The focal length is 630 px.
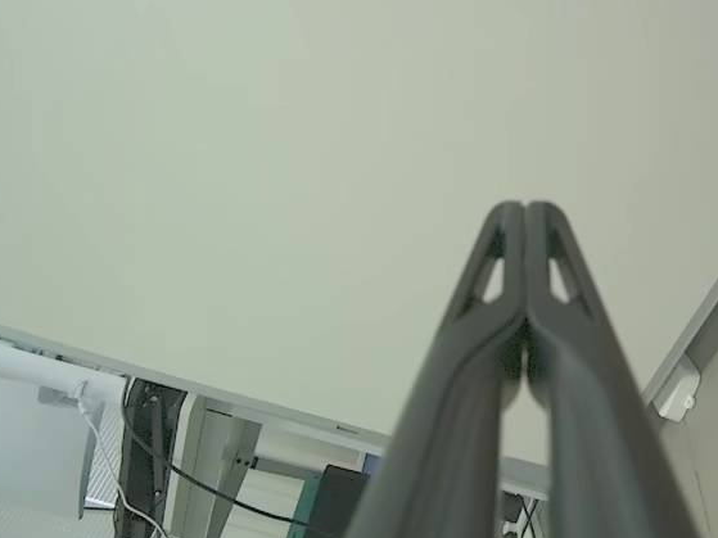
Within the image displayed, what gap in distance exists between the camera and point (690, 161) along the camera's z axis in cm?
71.0

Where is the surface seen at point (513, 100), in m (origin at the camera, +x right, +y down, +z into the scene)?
(0.176, -0.199, 0.717)

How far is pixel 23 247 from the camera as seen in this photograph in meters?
1.001

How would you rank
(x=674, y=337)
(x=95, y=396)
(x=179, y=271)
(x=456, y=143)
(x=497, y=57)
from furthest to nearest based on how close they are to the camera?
(x=95, y=396) > (x=179, y=271) > (x=674, y=337) > (x=456, y=143) > (x=497, y=57)

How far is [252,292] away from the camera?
969mm

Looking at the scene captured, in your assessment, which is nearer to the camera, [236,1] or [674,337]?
[236,1]

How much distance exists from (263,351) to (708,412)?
673 mm

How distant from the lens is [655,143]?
0.706 meters

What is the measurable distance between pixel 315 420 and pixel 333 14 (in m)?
0.657

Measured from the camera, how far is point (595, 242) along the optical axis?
0.797 metres

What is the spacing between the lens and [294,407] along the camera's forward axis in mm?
1096

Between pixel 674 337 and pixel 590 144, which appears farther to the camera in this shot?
pixel 674 337

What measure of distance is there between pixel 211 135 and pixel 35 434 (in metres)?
0.966

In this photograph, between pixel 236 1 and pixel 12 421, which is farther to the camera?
pixel 12 421

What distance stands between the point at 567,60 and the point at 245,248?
501 millimetres

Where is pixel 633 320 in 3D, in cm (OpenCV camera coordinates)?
(38.9, 8.0, 86.3)

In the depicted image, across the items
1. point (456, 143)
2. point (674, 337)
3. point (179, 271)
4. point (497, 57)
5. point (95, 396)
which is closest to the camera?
point (497, 57)

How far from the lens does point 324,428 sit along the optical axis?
3.619 ft

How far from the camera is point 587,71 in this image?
0.675 meters

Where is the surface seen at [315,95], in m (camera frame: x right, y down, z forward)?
(-0.053, -0.207, 0.770)

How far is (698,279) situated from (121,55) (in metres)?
0.785

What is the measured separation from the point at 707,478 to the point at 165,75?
88.9 centimetres

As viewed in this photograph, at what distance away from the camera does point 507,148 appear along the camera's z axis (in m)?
0.755
